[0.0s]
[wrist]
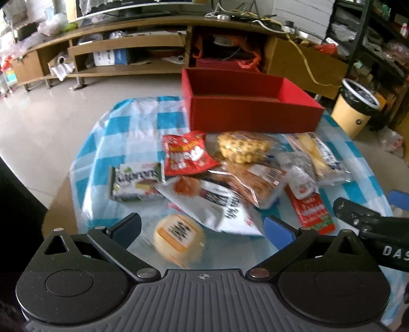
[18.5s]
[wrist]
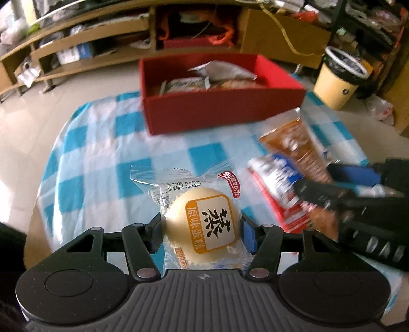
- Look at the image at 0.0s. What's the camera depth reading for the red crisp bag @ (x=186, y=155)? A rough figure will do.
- Approx. 11 inches
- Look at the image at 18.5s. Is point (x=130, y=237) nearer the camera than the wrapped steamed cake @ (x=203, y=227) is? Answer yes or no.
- Yes
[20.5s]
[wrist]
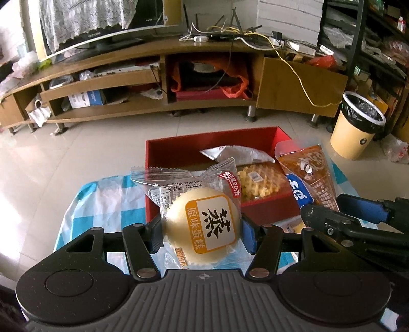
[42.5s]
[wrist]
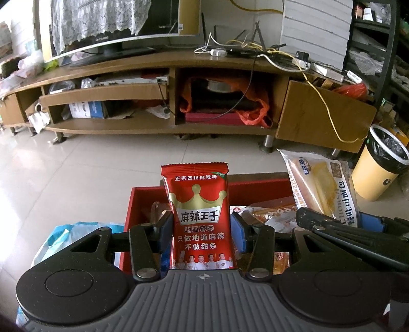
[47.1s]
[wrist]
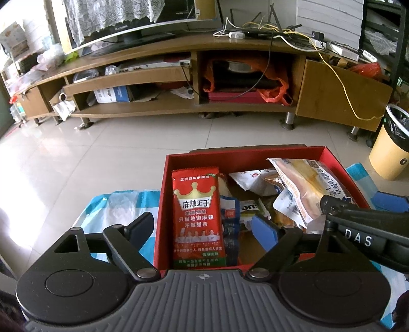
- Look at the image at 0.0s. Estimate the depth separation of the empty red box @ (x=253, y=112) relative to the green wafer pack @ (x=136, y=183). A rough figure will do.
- Approx. 3 inches
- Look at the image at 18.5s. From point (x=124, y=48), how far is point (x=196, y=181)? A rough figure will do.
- Approx. 39 inches
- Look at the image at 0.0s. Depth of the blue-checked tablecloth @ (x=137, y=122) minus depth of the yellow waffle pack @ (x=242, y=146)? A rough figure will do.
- Approx. 3 inches
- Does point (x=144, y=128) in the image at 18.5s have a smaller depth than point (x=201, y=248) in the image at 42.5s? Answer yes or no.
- No
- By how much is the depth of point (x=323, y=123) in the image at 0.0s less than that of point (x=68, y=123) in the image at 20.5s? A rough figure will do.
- 20 inches
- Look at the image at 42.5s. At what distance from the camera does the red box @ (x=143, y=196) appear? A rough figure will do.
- Approx. 10 inches
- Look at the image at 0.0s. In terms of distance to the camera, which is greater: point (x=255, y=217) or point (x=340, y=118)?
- Point (x=340, y=118)
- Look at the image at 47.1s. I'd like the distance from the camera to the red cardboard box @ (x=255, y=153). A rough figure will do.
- Approx. 12 inches
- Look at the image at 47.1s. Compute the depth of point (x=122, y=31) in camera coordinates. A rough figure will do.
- Approx. 27 inches
